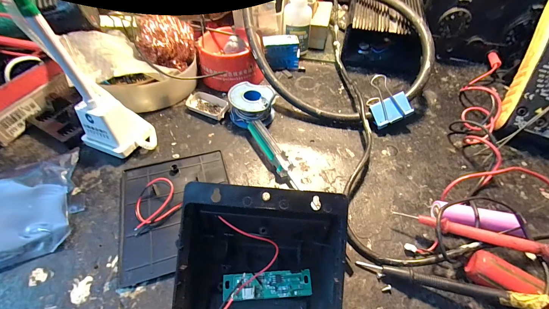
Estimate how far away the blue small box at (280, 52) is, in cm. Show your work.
Endpoints: (264, 51), (299, 52)
Actual span ≈ 4.9 cm
Span in the image = √((299 − 264)² + (52 − 51)²) = 35 px
Focal length ≈ 260 px
Depth = focal length × actual span / span in the image = 260 × 4.9 / 35 = 36.4 cm
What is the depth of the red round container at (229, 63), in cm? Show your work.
Endpoints: (211, 31), (226, 92)
Actual span ≈ 8.4 cm
Span in the image = √((226 − 211)² + (92 − 31)²) = 63 px
Depth = focal length × actual span / span in the image = 260 × 8.4 / 63 = 34.7 cm
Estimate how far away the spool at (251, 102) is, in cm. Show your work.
Endpoints: (227, 95), (276, 95)
Actual span ≈ 5.6 cm
Span in the image = 276 − 227 = 49 px
Depth = focal length × actual span / span in the image = 260 × 5.6 / 49 = 29.7 cm
